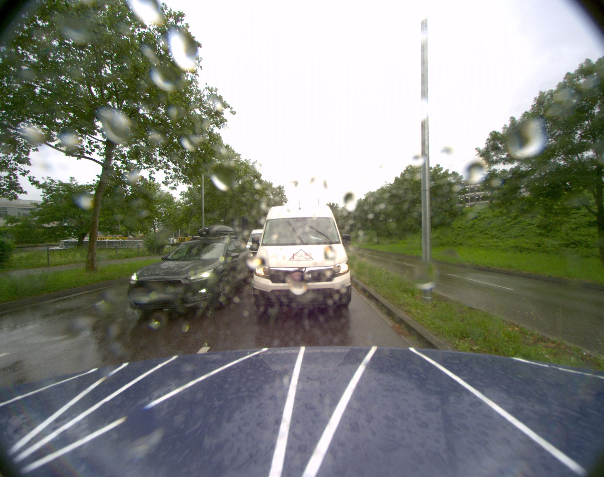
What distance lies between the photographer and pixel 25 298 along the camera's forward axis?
5870mm

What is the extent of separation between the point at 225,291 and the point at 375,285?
159 inches

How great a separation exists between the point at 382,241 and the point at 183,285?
42911 millimetres

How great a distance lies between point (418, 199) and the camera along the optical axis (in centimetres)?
2329

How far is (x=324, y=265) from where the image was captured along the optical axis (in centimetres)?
400

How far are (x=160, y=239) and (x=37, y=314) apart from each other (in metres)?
21.9

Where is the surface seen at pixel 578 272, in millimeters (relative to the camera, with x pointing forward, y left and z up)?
(8372, -10850, -1233)

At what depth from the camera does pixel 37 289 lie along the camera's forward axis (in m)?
6.14

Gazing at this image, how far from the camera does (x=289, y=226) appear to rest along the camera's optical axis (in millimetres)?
5291

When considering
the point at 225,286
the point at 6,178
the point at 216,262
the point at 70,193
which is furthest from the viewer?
the point at 70,193

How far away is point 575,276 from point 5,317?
18.0 metres

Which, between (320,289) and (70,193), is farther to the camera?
(70,193)

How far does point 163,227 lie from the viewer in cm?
4480

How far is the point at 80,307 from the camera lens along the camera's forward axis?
5.75 m

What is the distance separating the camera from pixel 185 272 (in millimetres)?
4589

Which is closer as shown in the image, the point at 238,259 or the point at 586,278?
the point at 238,259

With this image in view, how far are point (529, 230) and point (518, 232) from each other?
0.88 m

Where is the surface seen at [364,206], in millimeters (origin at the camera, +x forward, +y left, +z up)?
(38122, -10985, 6280)

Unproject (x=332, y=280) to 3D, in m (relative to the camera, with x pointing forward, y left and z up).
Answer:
(3.78, -0.52, -0.70)

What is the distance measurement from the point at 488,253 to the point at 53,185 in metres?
42.7

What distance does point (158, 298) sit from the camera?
3991 millimetres

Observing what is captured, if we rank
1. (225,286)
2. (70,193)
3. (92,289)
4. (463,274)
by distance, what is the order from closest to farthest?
(225,286) → (92,289) → (463,274) → (70,193)

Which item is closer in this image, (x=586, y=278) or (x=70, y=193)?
(x=586, y=278)
